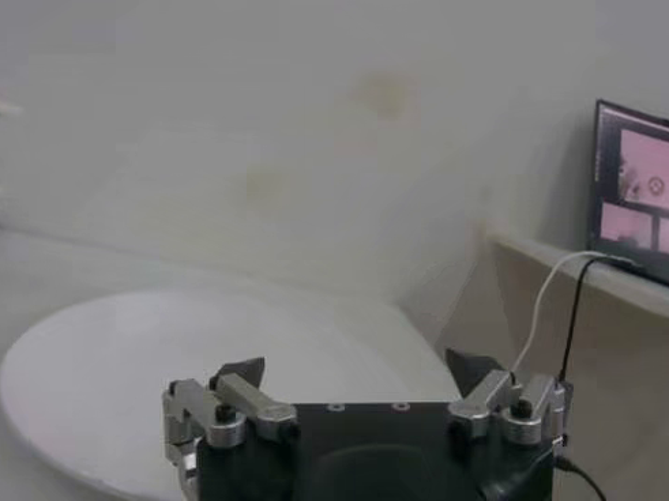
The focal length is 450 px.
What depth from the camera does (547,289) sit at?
0.595 m

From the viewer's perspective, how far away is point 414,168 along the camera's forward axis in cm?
71.4

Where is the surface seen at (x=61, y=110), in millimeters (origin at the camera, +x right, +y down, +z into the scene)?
(-380, -195, 628)

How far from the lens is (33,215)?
0.648 metres

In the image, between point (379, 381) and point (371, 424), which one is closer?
point (371, 424)

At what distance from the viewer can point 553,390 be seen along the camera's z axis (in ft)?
0.548

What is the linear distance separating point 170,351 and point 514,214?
0.593 m

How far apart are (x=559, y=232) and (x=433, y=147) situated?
0.913 ft

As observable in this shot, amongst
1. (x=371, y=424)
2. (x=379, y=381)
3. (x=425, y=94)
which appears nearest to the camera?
(x=371, y=424)

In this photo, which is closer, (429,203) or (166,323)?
(166,323)

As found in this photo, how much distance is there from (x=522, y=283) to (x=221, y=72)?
56.8 cm

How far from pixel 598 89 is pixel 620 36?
3.32 inches

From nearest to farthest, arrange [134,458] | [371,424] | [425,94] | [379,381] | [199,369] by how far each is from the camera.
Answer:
[371,424] → [134,458] → [199,369] → [379,381] → [425,94]

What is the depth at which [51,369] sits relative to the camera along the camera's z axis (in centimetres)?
32.4

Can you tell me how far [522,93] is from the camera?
27.94 inches

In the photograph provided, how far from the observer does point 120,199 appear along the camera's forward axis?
2.168 ft

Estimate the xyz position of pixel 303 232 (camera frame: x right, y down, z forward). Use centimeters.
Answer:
(-4.9, -2.9, 71.4)

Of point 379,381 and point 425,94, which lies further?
point 425,94

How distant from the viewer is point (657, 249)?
690mm

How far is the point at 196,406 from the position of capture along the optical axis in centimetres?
15.7

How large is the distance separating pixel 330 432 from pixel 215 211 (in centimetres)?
57.8

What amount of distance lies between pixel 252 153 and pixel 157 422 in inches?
17.61

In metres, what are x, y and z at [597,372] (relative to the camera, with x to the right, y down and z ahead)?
(0.361, 0.167, 0.606)
